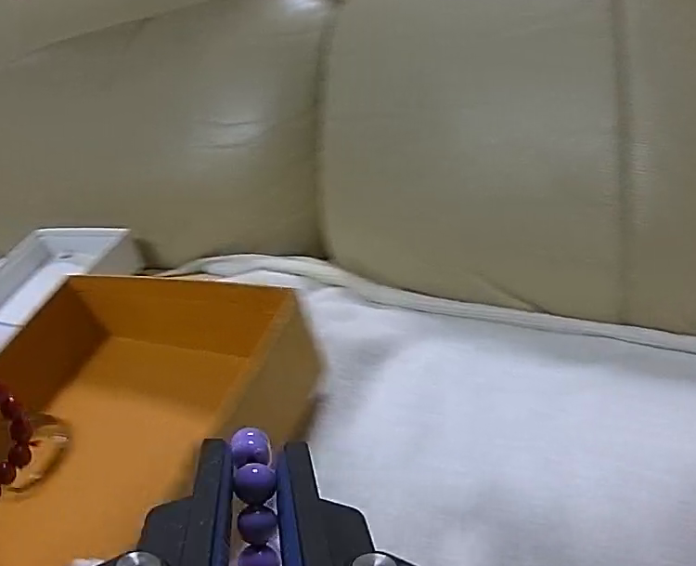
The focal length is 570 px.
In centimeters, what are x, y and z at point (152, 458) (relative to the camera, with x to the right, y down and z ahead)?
(-11.1, 10.2, 30.6)

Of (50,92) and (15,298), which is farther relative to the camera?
(50,92)

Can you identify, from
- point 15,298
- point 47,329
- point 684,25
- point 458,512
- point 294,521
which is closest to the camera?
point 294,521

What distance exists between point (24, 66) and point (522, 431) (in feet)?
2.476

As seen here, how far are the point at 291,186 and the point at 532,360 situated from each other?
250mm

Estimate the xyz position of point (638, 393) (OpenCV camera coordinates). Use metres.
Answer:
(0.171, 0.060, 0.297)

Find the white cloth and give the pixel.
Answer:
[562, 451]

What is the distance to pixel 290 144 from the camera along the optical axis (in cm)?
47.6

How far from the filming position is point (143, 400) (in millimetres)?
348

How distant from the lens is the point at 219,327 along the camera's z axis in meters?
0.350

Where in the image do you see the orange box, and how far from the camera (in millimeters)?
(182, 340), 379 millimeters

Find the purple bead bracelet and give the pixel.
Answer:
(257,533)

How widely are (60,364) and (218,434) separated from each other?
205 millimetres

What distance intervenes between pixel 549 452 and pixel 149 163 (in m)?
0.421

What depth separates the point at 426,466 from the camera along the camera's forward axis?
0.282 metres

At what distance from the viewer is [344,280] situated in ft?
1.417

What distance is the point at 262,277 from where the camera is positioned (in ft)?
1.495

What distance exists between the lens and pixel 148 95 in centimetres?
52.2

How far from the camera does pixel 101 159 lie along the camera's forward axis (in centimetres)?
52.9

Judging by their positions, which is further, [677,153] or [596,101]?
[596,101]
